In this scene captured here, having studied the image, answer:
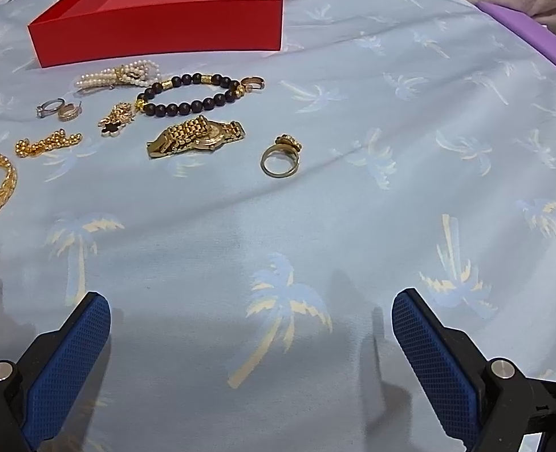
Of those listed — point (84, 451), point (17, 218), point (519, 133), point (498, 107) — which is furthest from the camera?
point (498, 107)

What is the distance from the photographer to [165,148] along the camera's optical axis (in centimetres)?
18.9

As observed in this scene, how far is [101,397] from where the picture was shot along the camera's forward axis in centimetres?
10.8

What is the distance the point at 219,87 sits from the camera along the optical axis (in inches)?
9.51

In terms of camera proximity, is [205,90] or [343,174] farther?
[205,90]

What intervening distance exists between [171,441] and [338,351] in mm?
69

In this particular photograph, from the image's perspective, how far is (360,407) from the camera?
0.114 m

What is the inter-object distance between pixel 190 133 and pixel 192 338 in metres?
0.116

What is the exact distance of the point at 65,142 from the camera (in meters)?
0.193

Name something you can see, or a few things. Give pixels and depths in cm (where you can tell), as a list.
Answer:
- dark bead bracelet (193, 95)
- gold ring (281, 157)
- gold watch (195, 137): 19.3 cm

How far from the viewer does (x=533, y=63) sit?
1.154 ft

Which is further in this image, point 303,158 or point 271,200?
point 303,158

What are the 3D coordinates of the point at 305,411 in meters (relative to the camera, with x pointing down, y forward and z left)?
(0.066, 0.113, -0.011)

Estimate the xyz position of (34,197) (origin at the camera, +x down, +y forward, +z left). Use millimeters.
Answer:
(-14, 164, 137)

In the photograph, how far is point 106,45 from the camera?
0.261m

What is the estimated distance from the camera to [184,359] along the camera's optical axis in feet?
0.398

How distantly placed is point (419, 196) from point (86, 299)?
16.4 centimetres

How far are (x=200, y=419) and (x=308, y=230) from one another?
94 mm
